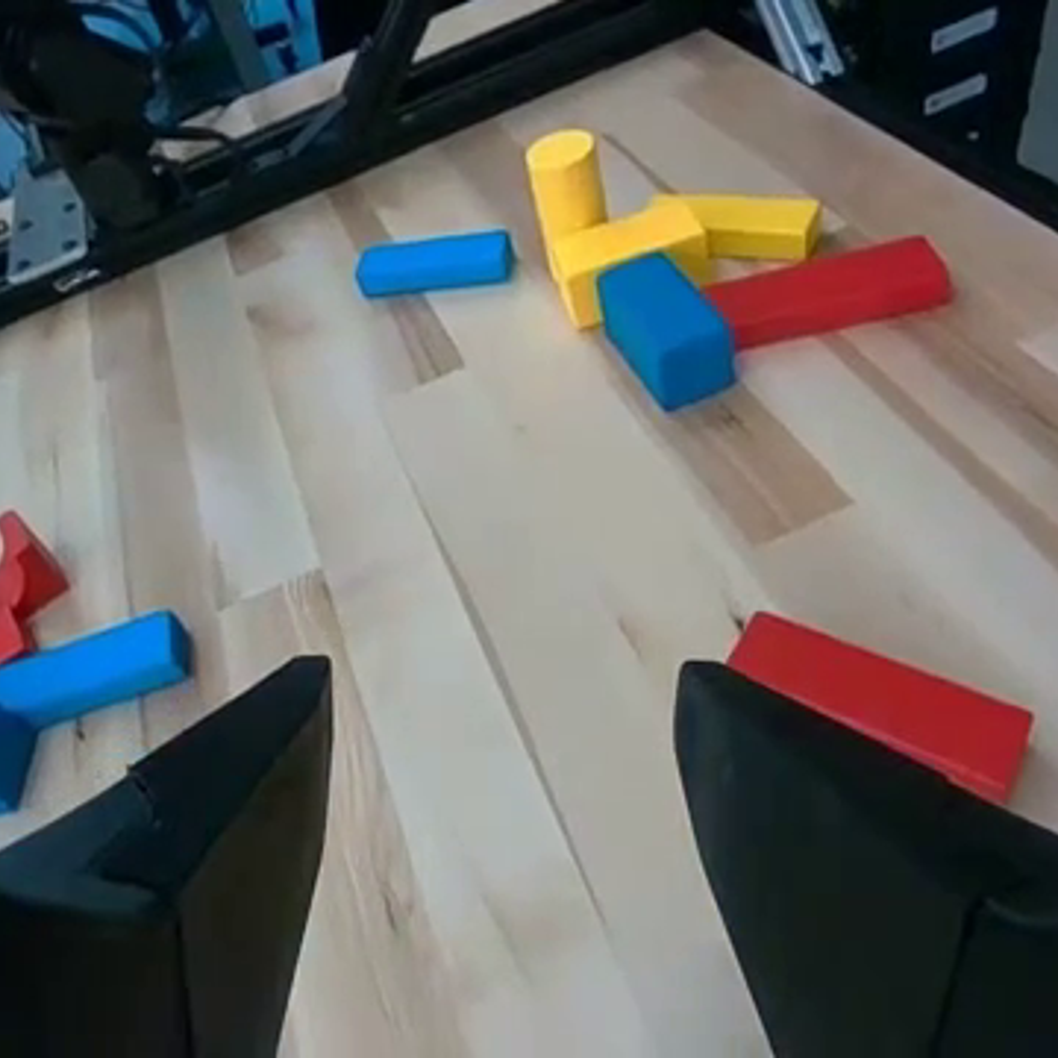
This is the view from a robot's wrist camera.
With the photo rotated by two full turns, is the red block near (956, 730) to the left or right of the blue block near (668, 333)? right
Starting a slow downward pan at the top of the picture, which would a viewer see before the other: the red block near (956, 730) or the blue block near (668, 333)? the blue block
If the image is turned a quarter turn counterclockwise, does the red block near (956, 730) end up higher or lower than the blue block near (668, 333)? higher
With y measured upward from the image's bottom edge, is the y of the blue block near (668, 333) greater than the y of the red block near (956, 730)? yes
